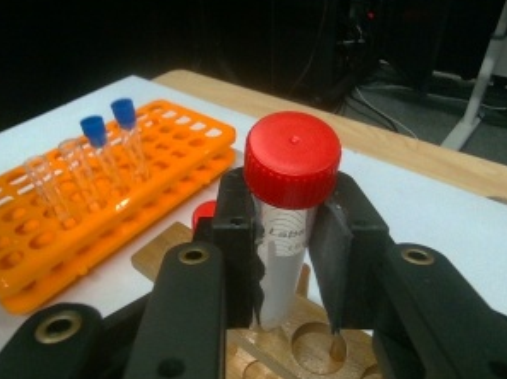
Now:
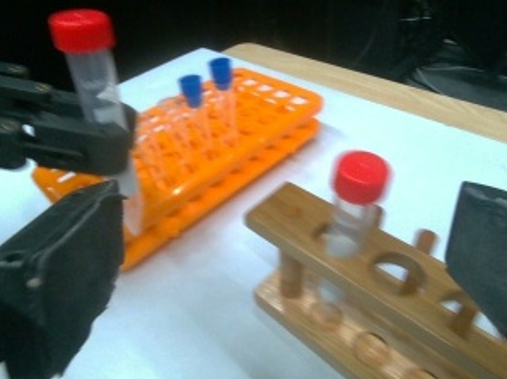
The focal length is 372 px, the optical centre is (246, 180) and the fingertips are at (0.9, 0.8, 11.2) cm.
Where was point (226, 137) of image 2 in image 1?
[137, 172]
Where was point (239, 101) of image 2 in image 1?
[154, 135]
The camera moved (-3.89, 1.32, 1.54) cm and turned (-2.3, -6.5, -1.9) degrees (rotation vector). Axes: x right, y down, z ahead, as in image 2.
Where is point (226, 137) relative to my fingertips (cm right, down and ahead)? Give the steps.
In image 1: (137, 172)
Lens distortion: small
With the camera's turn undone = (137, 172) rotated by (2.3, 6.5, 1.9) degrees = (182, 155)
Parallax in x = 182 - 226 = -44 px
Pixels from centre = 182 - 246 = -64 px
Depth = (focal length * move right - pixels from centre * move ahead) / parallax = (372 * (-3.89) - (-64) * 1.54) / (-44) = (-1447.08 - (-98.56)) / (-44) = -1348.52 / (-44) = 30.6 cm
Right of the camera = (x - centre x) * depth / focal length = (226 - 246) * 30.6 / 372 = -1.6 cm
Down from the camera = (y - centre y) * depth / focal length = (137 - 180) * 30.6 / 372 = -3.5 cm
Offset = (right, down, depth) - fingertips = (-1.6, -3.5, 30.6) - (0.9, 0.8, 11.2) = (-2.5, -4.3, 19.4) cm
Between the fingers? no
